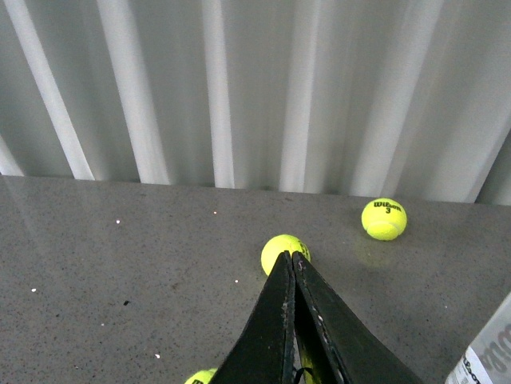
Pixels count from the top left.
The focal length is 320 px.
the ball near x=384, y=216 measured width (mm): 69
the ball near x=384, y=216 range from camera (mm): 502
